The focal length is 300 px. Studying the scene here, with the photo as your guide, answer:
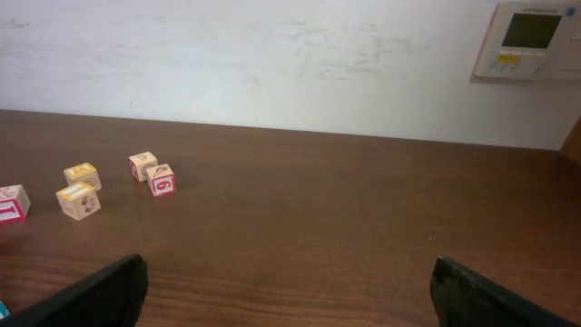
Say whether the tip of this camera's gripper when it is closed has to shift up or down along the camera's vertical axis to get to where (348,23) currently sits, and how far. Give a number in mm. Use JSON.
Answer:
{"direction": "up", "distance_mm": 289}

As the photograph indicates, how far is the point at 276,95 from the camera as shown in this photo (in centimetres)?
60.9

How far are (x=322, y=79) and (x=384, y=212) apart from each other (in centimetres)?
30.3

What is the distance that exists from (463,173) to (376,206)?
218mm

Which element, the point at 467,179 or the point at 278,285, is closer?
the point at 278,285

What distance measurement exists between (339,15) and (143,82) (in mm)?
411

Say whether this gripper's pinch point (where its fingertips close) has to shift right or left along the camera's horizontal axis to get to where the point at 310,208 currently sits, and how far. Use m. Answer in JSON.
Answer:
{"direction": "right", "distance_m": 0.031}

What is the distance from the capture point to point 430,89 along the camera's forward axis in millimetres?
588

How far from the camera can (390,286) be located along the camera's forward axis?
0.984 ft

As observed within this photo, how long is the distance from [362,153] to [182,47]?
405mm

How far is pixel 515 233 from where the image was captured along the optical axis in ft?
1.27

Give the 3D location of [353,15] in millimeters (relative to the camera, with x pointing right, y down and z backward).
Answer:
(119, -265, -530)

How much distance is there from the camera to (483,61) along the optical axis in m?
0.55

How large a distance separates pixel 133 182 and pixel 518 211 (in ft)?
1.88

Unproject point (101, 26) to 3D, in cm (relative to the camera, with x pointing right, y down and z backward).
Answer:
(-35.8, -26.0, -55.9)

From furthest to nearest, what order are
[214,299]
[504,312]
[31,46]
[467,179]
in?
[31,46]
[467,179]
[214,299]
[504,312]

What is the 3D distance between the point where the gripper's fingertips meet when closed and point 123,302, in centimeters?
4.8

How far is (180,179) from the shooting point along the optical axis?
0.45 m

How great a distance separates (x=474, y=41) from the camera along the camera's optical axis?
539 millimetres

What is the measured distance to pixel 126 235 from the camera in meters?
0.34

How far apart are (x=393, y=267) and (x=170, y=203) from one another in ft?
0.95

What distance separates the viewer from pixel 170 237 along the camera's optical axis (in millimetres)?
340

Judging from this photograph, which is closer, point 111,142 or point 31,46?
point 111,142

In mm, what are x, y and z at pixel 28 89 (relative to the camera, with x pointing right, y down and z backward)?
(-557, -157, -627)

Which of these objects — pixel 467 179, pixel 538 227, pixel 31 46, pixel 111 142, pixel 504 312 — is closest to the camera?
pixel 504 312

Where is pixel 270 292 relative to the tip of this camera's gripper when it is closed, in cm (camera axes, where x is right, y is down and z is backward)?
(-1.6, 9.1, -19.0)
